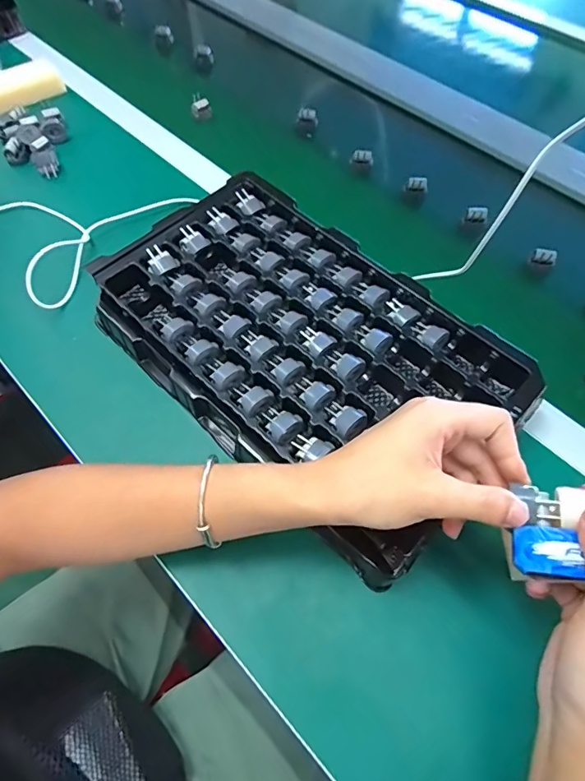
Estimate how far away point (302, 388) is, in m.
0.374
